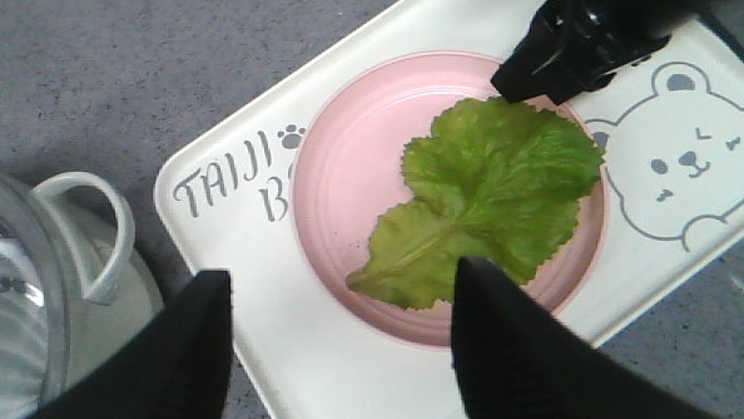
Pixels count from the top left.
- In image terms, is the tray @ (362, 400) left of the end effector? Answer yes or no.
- no
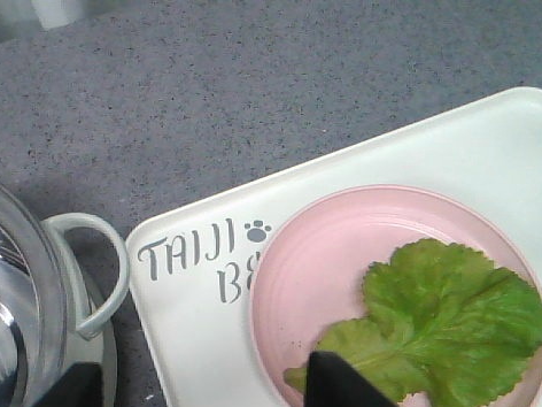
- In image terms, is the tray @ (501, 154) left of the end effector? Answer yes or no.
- no
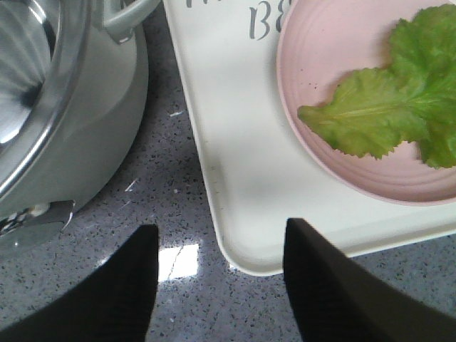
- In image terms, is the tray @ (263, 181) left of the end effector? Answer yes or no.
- no
